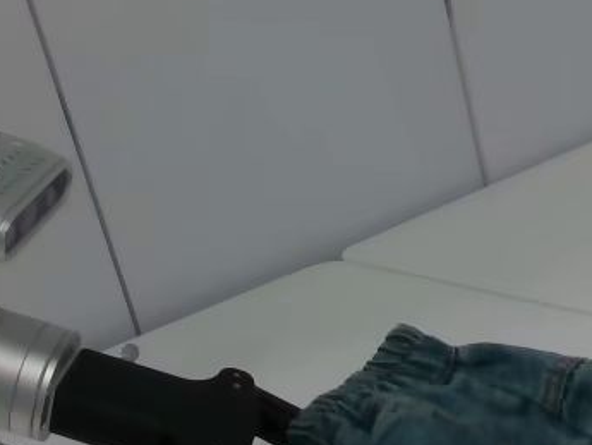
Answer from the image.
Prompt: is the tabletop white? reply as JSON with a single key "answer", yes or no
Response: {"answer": "yes"}

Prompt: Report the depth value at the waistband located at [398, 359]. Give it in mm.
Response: 568

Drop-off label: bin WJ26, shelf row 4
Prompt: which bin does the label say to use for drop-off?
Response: The label says to use bin WJ26.

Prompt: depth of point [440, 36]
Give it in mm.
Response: 1039

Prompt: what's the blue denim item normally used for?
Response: Wearing as clothing

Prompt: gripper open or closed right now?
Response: Closed, pinching the fabric

